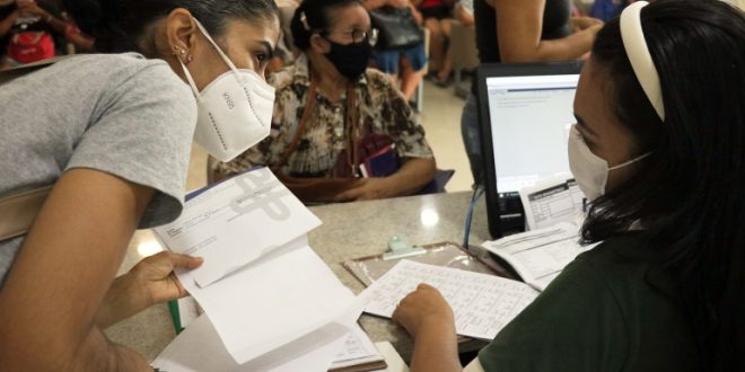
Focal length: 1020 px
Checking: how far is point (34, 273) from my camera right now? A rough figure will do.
0.9 metres
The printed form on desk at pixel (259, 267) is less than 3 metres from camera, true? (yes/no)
Yes
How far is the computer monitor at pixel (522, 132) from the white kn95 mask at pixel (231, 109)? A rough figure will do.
0.5 metres
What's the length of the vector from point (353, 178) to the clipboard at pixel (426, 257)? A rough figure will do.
0.4 metres
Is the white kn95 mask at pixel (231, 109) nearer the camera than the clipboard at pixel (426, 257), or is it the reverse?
The white kn95 mask
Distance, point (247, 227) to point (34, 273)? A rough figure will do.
0.4 metres
